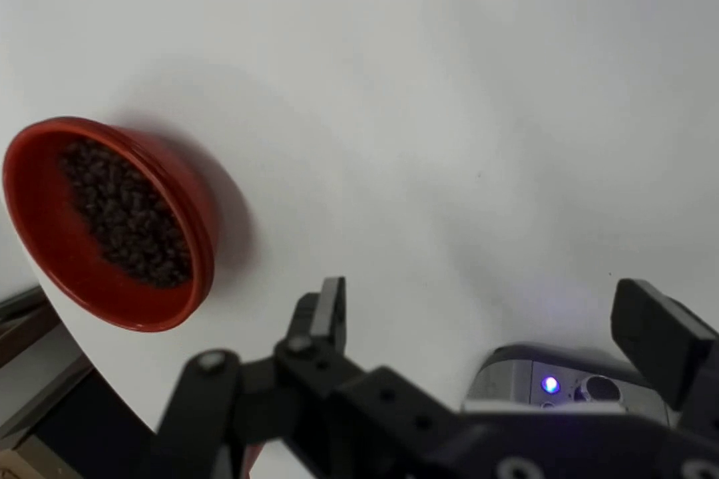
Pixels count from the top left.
The depth of the red bowl at pixel 199,219 is 338 mm.
The camera sees the lit button at pixel 551,385 at a depth of 320 mm.
From the image, the width of the red bowl at pixel 199,219 is estimated at 166 mm.
The direct distance between the lit button at pixel 551,385 and the red bowl at pixel 199,219 works out to 262 mm.
